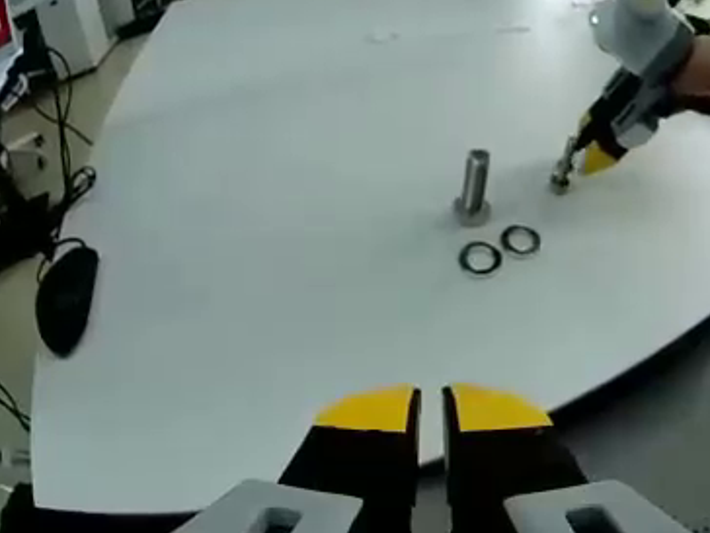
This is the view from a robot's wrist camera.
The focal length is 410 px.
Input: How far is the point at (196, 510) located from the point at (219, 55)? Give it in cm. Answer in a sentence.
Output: The estimated distance from the point at (219, 55) to the point at (196, 510) is 66.1 cm.
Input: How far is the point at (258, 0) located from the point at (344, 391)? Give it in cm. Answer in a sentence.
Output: The estimated distance from the point at (344, 391) to the point at (258, 0) is 90.4 cm.
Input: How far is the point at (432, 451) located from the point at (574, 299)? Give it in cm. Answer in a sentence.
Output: The estimated distance from the point at (574, 299) to the point at (432, 451) is 16.0 cm.
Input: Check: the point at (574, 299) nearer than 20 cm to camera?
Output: No
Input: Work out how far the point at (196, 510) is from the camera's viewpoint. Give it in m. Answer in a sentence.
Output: The distance between the lens and the point at (196, 510) is 0.227 m.
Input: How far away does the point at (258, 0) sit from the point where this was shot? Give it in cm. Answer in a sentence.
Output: Along the camera's viewing axis, the point at (258, 0) is 80.5 cm out.
